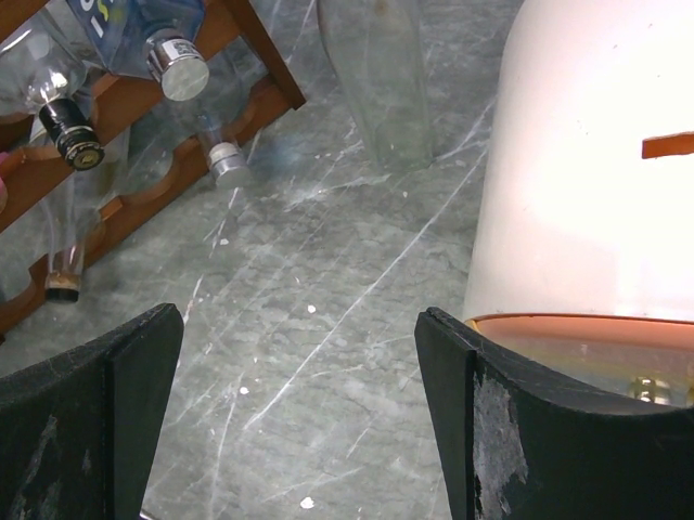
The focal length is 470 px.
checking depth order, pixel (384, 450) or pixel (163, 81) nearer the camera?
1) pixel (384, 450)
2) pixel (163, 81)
2
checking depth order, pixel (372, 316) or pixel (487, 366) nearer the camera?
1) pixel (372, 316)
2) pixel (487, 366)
2
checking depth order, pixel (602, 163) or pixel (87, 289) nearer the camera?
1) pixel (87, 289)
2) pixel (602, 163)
2
